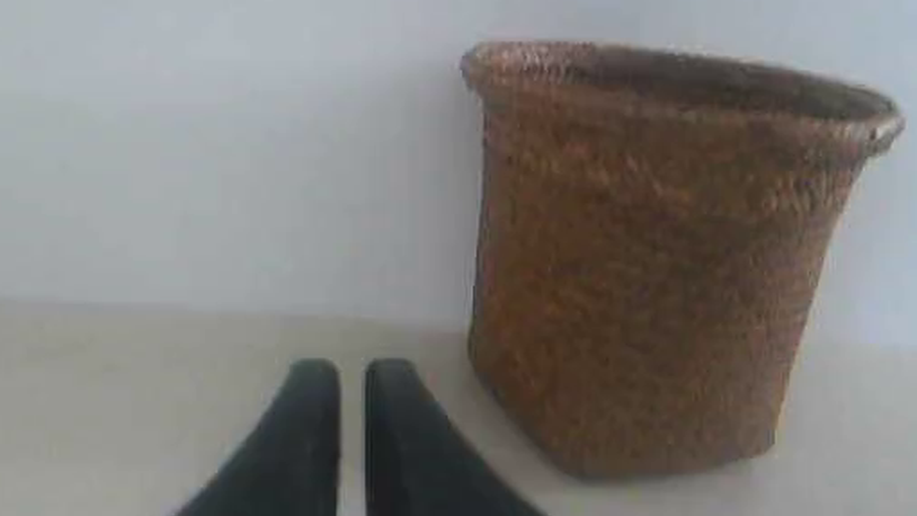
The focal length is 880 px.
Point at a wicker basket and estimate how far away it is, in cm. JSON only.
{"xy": [667, 189], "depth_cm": 47.1}
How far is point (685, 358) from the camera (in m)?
0.520
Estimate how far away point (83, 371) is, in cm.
58.7
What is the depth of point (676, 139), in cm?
45.4
